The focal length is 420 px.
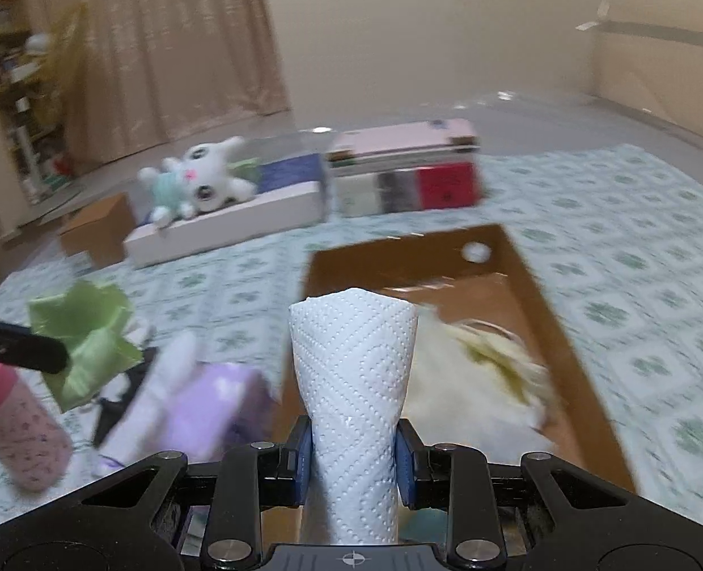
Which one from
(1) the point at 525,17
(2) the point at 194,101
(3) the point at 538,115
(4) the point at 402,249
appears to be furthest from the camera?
(2) the point at 194,101

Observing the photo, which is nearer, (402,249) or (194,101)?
(402,249)

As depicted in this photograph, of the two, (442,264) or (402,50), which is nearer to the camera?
(442,264)

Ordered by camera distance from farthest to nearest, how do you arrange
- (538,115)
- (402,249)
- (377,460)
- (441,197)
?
(538,115) → (441,197) → (402,249) → (377,460)

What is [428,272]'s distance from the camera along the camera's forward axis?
472 mm

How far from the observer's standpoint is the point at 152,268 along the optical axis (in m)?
0.683

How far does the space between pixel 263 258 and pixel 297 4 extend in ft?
3.627

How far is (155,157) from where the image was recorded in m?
1.843

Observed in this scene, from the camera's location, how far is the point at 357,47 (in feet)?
4.319

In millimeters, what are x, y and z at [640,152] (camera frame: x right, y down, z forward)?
(675, -333, 799)

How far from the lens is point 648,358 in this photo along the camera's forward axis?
32.5 centimetres

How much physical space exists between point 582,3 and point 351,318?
1794 millimetres

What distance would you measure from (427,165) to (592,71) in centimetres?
132.4

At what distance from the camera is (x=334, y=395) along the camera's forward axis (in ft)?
0.419

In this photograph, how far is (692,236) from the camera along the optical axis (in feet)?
1.596

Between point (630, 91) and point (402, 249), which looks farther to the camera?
point (630, 91)

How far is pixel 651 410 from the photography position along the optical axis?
278 millimetres

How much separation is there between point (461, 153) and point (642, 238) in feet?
0.982

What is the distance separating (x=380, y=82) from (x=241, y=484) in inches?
59.98

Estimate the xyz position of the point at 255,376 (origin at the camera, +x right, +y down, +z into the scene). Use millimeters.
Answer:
(-76, 71, 325)

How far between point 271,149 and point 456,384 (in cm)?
111.9

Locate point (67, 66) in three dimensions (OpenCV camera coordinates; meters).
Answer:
(-1.265, -1.028, 1.412)

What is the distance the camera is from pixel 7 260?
153.4 cm
